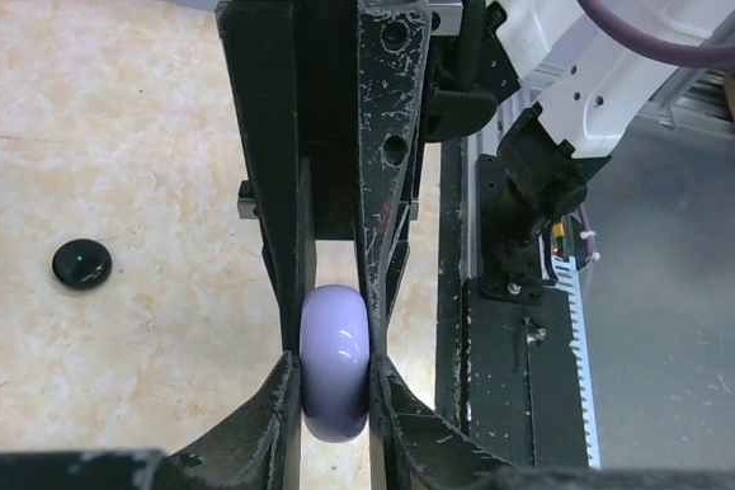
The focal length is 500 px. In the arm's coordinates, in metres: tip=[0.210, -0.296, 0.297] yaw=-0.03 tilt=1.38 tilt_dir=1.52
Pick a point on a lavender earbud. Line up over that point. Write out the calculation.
Lavender earbud: pixel (333, 319)
Spot straight below the gripper: (338, 367)
Offset right in the image ~ -0.003 m
Offset up in the image ~ 0.009 m
Image right, in the arm's axes = (cos(yaw), sin(yaw)) = (cos(-0.03), sin(-0.03)) = (1.000, -0.030)
Image up, in the arm's axes = (-sin(yaw), cos(yaw)) = (0.030, 1.000)
Move = offset right * image right + offset up * image up = -0.003 * (1.000, -0.030) + 0.009 * (0.030, 1.000) = (-0.003, 0.009) m
Target = tip + move = (0.210, -0.296) + (-0.003, 0.009) = (0.207, -0.287) m
Length of the move = sqrt((-0.003)**2 + 0.009**2) = 0.009 m
Lined up before the move (within 0.02 m)? 0.009 < 0.02, so yes
